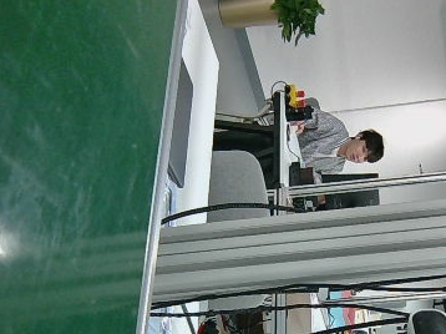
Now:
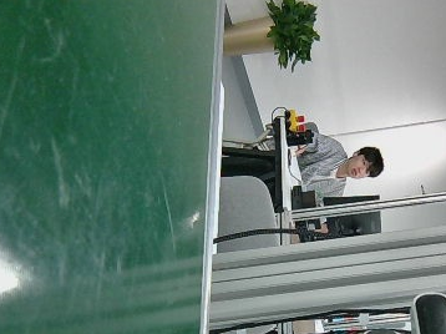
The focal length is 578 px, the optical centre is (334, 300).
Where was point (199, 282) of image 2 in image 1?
[143, 256]
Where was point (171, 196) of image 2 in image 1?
[109, 170]
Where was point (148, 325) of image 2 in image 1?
[74, 296]
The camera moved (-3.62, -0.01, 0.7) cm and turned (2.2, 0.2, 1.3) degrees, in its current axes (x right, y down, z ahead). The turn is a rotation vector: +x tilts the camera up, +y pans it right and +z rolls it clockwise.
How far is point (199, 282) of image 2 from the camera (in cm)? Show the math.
In image 1: (143, 256)
Lens distortion: small
With the camera's turn undone = (143, 256) rotated by (-2.2, -0.2, -1.3) degrees = (140, 283)
Disparity in x = 140 - 199 = -59 px
Pixels from centre = 140 - 334 = -194 px
Depth = (focal length * move right - pixels from centre * move ahead) / disparity = (578 * (-3.62) - (-194) * 0.7) / (-59) = (-2092.36 - (-135.8)) / (-59) = -1956.56 / (-59) = 33.2 cm
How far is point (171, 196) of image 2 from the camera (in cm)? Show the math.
In image 1: (109, 170)
Lens distortion: small
With the camera's turn undone = (109, 170) rotated by (-2.2, -0.2, -1.3) degrees = (106, 198)
Disparity in x = 106 - 171 = -65 px
Pixels from centre = 106 - 334 = -228 px
Depth = (focal length * move right - pixels from centre * move ahead) / disparity = (578 * (-3.62) - (-228) * 0.7) / (-65) = (-2092.36 - (-159.6)) / (-65) = -1932.76 / (-65) = 29.7 cm
